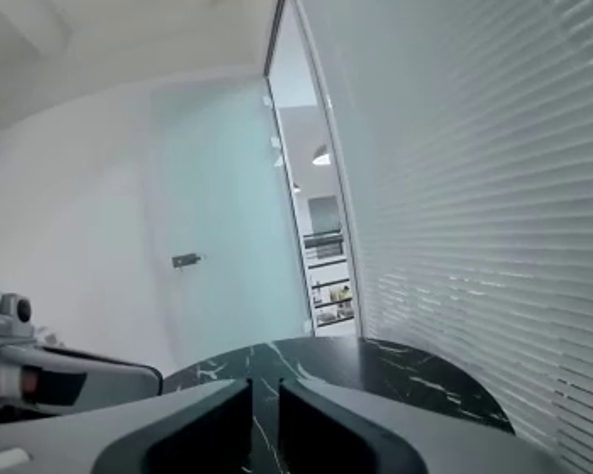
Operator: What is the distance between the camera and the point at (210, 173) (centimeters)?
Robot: 175.7 centimeters.
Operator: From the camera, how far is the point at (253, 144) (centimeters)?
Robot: 184.1 centimeters from the camera.
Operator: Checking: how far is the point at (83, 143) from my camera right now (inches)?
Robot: About 60.7 inches.
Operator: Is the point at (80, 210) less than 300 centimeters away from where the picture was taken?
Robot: yes
